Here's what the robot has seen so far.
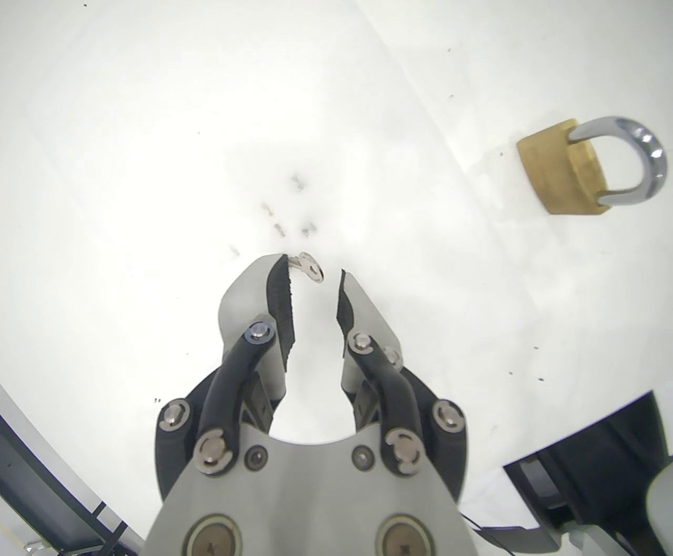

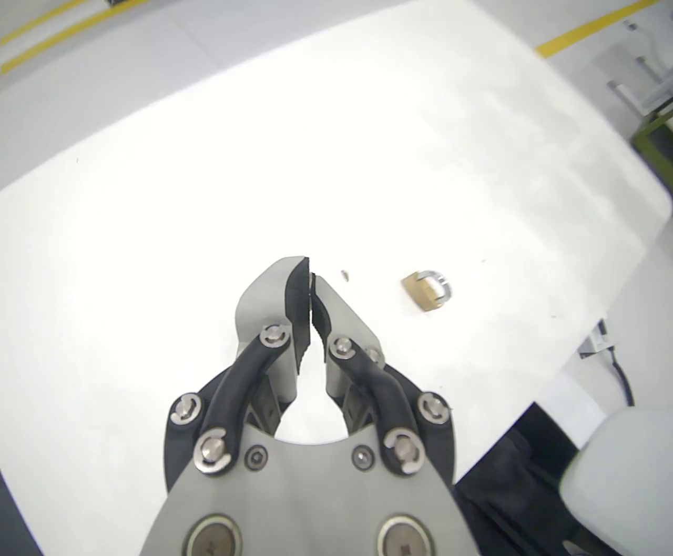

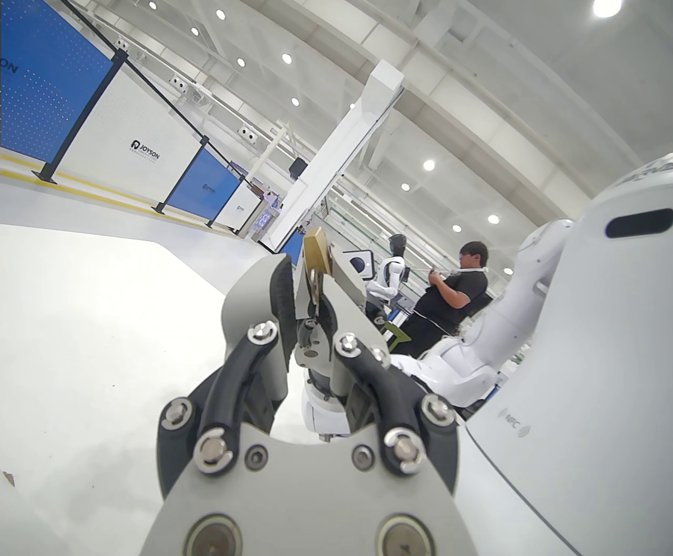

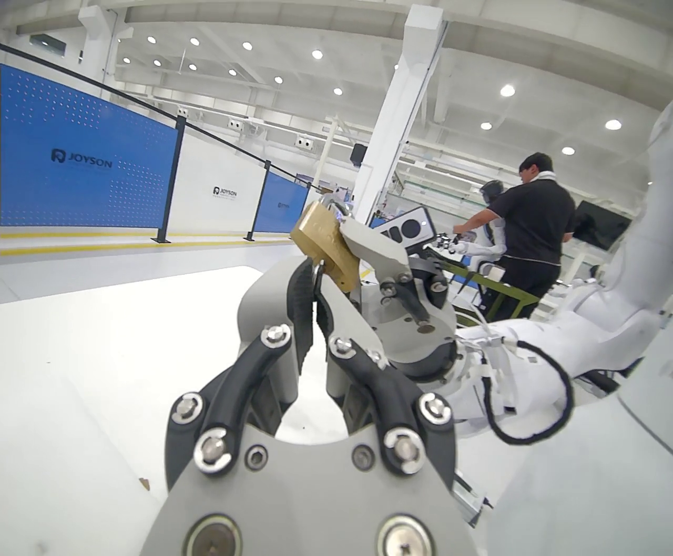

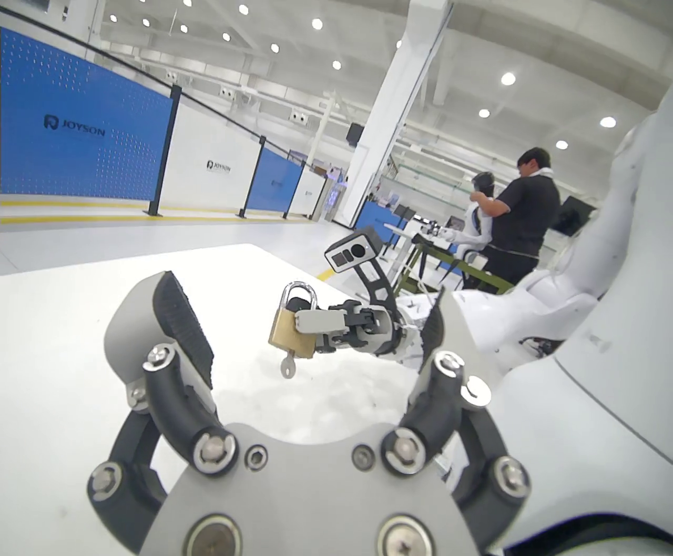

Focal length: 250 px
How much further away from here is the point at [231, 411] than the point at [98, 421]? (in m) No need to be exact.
0.07 meters

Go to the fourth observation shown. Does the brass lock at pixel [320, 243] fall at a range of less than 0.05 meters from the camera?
Nope

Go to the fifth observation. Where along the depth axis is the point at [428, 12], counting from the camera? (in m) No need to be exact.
2.94 meters

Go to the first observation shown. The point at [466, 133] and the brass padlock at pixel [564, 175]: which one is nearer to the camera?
The brass padlock at pixel [564, 175]

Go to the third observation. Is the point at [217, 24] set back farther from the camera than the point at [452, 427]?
Yep

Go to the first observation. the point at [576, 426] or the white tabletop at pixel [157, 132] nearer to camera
The white tabletop at pixel [157, 132]

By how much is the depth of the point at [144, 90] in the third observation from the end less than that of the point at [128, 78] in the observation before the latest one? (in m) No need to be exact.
3.71 meters

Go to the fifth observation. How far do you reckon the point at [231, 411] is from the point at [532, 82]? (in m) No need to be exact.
5.89 meters

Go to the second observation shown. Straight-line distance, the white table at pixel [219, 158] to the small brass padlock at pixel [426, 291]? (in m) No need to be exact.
0.29 meters

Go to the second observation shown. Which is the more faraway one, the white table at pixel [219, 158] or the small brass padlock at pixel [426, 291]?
The white table

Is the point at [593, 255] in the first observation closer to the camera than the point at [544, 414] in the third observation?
Yep

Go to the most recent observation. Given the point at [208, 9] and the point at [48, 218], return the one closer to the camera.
The point at [48, 218]

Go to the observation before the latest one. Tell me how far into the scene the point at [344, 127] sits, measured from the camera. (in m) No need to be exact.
5.91 meters

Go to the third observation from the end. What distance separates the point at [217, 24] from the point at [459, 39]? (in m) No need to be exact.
4.78 meters

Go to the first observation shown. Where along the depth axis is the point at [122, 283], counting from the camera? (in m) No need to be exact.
0.17 meters

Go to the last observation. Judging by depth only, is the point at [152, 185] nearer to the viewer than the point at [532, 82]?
Yep

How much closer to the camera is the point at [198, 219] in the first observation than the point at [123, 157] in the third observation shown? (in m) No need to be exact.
2.18 meters

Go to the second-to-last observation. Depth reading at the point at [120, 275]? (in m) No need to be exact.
1.59 meters

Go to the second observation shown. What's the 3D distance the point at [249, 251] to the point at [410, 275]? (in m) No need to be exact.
0.19 meters

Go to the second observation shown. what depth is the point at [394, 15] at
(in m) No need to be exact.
0.41 meters

